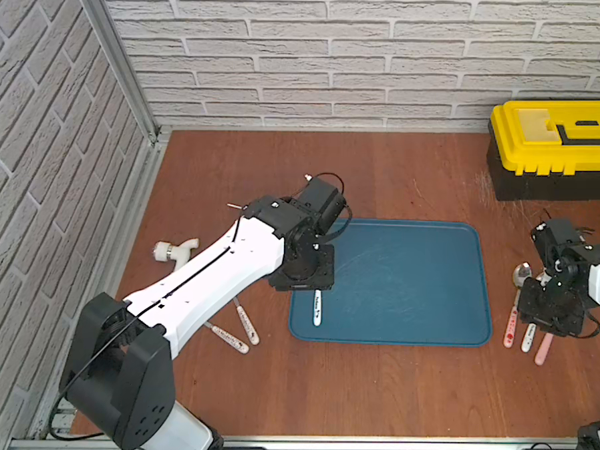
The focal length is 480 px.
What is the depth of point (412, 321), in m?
0.916
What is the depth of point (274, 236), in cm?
56.7
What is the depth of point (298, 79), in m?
1.152
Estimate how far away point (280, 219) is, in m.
0.593
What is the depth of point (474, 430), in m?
0.803
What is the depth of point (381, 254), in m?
1.003
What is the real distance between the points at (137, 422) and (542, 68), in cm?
104.4
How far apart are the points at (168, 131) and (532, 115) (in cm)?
88.9
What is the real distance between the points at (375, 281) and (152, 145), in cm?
69.7
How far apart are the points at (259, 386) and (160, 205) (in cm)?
48.1
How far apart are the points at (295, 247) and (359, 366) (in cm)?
37.9
